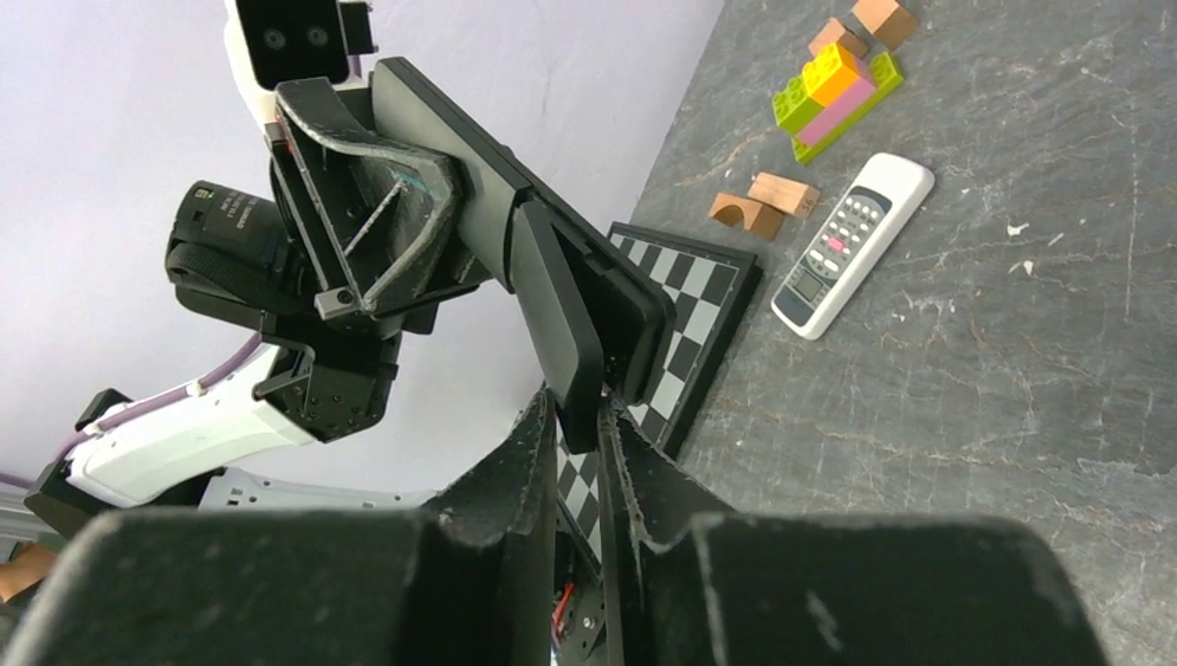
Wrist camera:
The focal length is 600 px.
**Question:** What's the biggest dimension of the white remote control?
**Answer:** 13.1 cm

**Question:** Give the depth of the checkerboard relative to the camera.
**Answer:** 53.8 cm

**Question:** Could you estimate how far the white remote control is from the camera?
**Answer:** 39.2 cm

